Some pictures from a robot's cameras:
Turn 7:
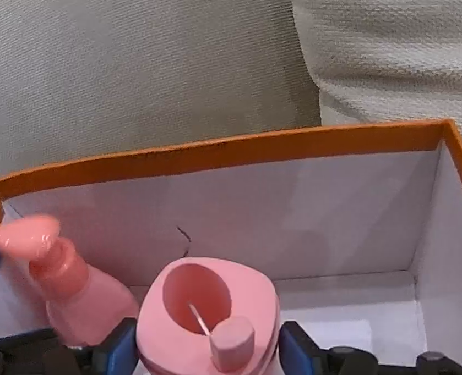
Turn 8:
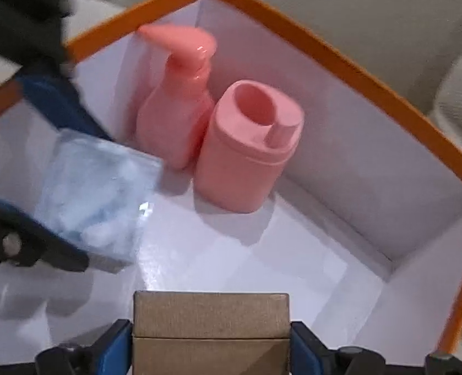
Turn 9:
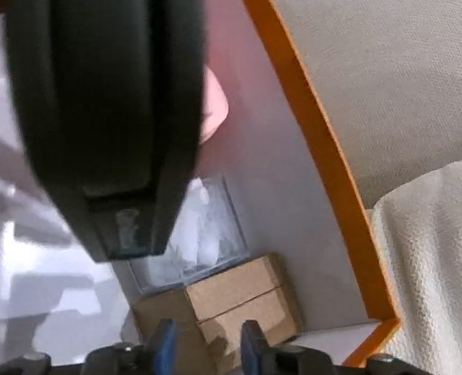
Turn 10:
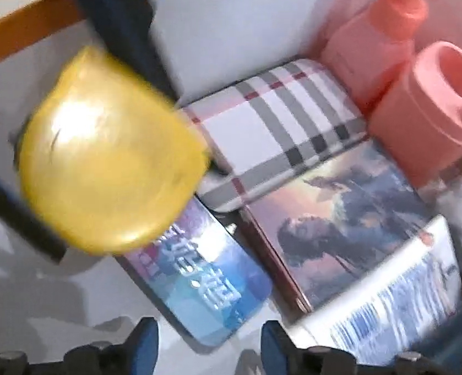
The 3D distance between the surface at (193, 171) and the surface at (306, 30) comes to 14.4 cm.
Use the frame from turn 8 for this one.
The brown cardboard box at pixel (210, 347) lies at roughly 11.9 cm from the camera.
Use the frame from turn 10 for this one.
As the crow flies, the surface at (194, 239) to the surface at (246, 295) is 3.4 cm.
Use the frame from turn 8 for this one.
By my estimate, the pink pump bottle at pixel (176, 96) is 22.6 cm from the camera.
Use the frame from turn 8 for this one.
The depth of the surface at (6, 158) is 17.9 cm.
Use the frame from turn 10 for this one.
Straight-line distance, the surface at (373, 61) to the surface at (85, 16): 16.0 cm.
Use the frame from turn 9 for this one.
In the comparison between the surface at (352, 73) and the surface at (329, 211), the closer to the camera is the surface at (329, 211).
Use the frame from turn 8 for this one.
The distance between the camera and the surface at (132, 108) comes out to 25.8 cm.
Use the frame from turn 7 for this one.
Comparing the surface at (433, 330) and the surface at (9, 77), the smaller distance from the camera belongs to the surface at (433, 330).
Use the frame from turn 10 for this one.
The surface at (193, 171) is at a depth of 11.5 cm.
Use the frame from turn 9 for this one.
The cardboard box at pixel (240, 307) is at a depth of 15.2 cm.
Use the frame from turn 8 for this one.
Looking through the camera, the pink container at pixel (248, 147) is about 22.1 cm away.
